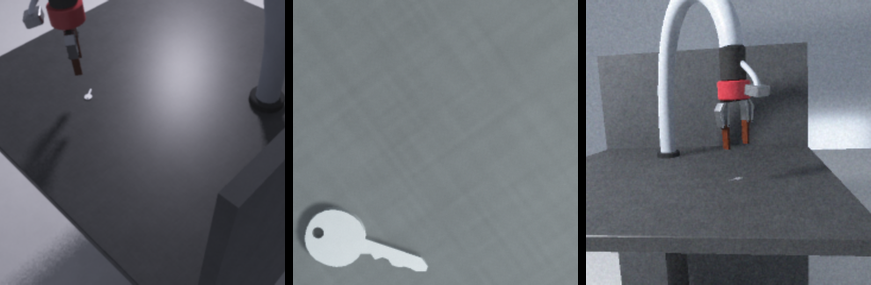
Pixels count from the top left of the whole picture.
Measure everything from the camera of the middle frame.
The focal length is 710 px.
- Are the camera and the key at pixel (352, 241) separated by more than 9cm? (yes/no)
- yes
- Say how far the key at pixel (352, 241) is from point (509, 251).
- 5.2cm
- In this picture, how far from the camera is point (509, 251)?
- 23.7cm
- From the camera, how far is point (376, 278)?
- 23.8cm
- Guess how far point (433, 281) is from the lens.
- 23.9cm
- What's the camera depth reading for point (576, 19)?
- 21.9cm
- Please compute the straight-line distance between point (433, 281) and point (376, 278).
- 1.9cm
- Please tell me the depth of point (424, 165) as seen from the camera.
- 22.9cm
